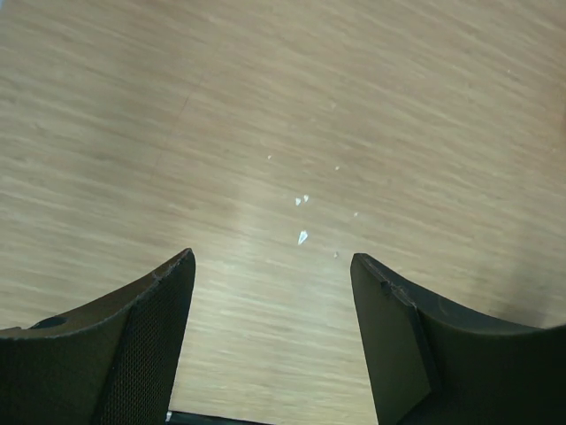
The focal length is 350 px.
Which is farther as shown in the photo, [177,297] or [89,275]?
[89,275]

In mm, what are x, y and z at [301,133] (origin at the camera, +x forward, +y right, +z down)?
(394, 20, -92)

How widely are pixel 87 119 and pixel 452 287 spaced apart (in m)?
0.472

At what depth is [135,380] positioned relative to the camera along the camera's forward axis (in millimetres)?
85

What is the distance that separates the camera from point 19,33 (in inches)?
12.73

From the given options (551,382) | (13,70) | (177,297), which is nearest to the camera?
(551,382)

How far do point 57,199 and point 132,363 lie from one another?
0.320 m

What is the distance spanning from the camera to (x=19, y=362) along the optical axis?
4.9cm

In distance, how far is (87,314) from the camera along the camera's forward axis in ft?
0.262

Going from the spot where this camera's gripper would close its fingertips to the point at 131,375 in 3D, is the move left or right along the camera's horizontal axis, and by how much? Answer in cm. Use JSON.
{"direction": "left", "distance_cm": 3.3}

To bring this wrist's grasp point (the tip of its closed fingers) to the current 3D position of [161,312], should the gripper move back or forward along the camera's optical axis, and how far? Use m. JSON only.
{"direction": "back", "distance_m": 0.046}

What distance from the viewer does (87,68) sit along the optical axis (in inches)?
13.32

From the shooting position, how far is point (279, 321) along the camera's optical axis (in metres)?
0.402

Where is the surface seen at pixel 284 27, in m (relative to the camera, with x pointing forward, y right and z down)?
(0.383, 0.001, -0.207)

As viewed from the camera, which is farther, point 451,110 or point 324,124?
point 451,110

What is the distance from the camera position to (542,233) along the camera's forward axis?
48.6 centimetres

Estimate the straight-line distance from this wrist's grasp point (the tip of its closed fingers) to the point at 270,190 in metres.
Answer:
0.245

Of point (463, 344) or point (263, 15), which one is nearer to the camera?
point (463, 344)

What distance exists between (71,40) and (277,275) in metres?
0.318

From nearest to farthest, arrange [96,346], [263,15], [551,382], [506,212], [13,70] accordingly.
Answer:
[551,382], [96,346], [13,70], [263,15], [506,212]

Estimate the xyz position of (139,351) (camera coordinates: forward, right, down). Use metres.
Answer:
(0.087, -0.037, 0.035)

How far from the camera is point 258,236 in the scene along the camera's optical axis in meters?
0.390

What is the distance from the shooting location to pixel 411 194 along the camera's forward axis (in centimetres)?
43.3

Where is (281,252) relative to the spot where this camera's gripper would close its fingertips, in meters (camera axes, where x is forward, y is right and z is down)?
(0.248, 0.001, 0.025)

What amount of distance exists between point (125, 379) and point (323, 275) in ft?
1.128

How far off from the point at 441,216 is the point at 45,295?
45.9cm

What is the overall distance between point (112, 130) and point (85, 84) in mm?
50
